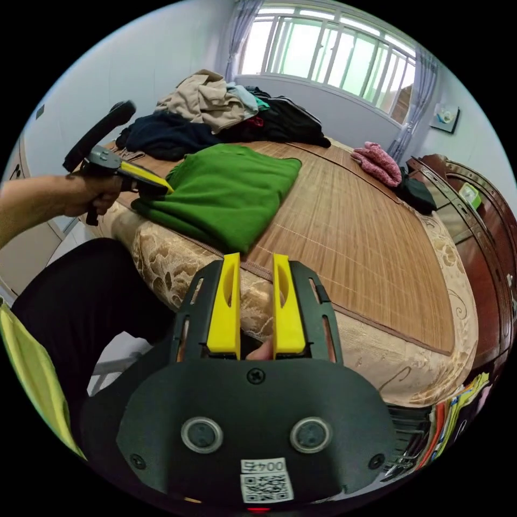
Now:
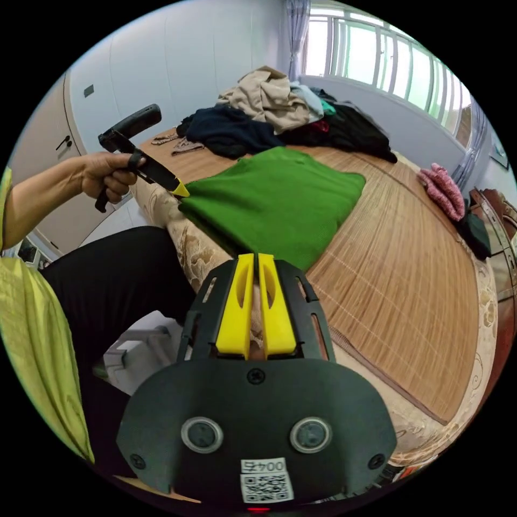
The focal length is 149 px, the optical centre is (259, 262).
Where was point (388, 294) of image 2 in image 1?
[339, 250]
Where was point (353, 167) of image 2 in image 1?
[288, 154]
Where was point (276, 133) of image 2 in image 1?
[213, 133]
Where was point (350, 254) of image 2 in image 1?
[296, 224]
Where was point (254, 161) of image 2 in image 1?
[200, 157]
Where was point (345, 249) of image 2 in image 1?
[291, 220]
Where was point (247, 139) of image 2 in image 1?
[187, 141]
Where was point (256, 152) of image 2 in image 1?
[197, 150]
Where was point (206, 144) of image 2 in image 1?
[147, 151]
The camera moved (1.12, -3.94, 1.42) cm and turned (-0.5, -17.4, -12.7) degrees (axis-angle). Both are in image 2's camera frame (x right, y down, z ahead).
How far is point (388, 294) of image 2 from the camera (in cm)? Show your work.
Same point in image 1: (339, 250)
Lens distortion: too large to triangulate
Estimated depth ≈ 19.9 cm
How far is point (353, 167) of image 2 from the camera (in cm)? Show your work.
Same point in image 1: (288, 154)
Lens distortion: too large to triangulate
Estimated depth ≈ 44.7 cm
